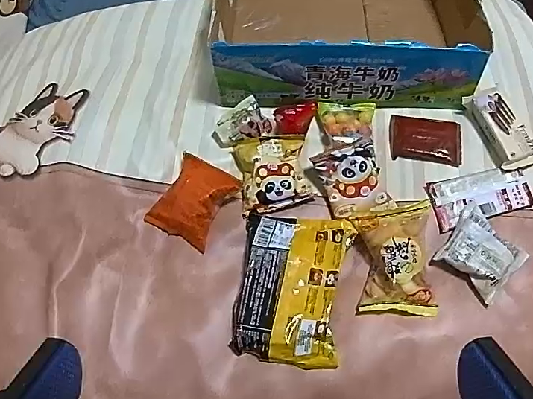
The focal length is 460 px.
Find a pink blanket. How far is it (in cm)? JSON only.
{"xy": [87, 297], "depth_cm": 43.2}
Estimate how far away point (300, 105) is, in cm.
51.4
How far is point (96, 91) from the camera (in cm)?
52.7
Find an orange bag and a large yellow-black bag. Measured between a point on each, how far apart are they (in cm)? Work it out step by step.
Orange bag: at (191, 202), depth ≈ 46.6 cm
Large yellow-black bag: at (292, 293), depth ≈ 42.7 cm
Difference across the image ≈ 13.4 cm
Depth difference = 46.6 - 42.7 = 3.9 cm
Total distance = sqrt(difference across the image^2 + depth difference^2) = sqrt(13.4^2 + 3.9^2) = 14.0 cm
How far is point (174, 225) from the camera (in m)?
0.46
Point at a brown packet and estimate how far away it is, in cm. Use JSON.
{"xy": [424, 141], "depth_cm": 48.5}
